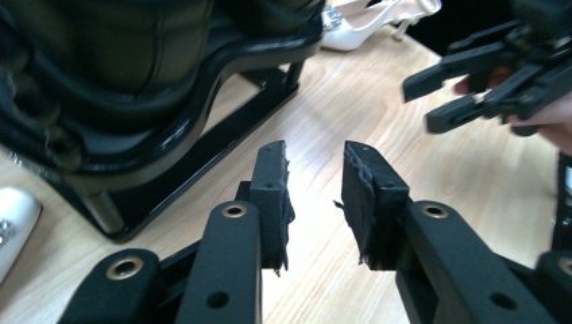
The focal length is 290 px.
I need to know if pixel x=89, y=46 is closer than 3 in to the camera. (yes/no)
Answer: No
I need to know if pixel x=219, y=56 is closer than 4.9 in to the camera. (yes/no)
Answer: No
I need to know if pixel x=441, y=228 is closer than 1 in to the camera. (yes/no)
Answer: No
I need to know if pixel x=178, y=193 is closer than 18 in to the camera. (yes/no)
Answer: Yes
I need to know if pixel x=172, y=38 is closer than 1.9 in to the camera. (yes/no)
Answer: No
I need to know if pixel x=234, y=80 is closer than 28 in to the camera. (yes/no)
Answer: Yes
